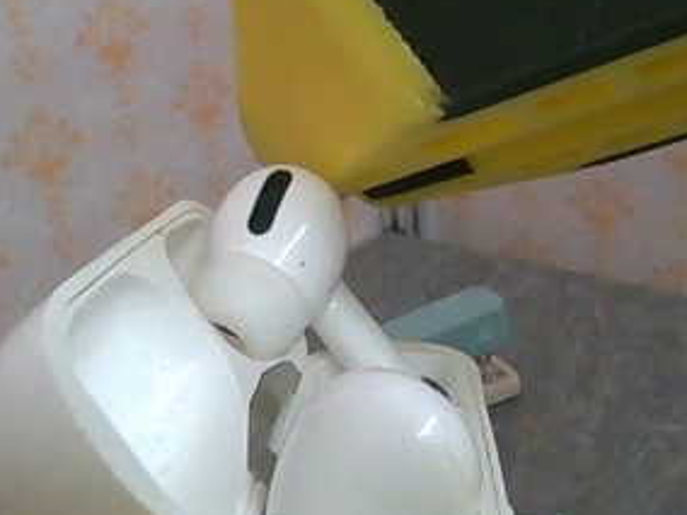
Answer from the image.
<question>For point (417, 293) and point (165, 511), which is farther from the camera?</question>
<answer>point (417, 293)</answer>
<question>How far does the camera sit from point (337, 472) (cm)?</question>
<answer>7.3</answer>
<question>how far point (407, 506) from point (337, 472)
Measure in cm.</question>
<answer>0.6</answer>
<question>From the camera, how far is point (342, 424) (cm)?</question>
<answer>7.4</answer>
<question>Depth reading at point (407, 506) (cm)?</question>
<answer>7.2</answer>
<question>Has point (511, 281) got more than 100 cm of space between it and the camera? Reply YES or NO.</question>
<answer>NO</answer>
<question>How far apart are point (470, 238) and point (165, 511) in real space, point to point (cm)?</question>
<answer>83.1</answer>
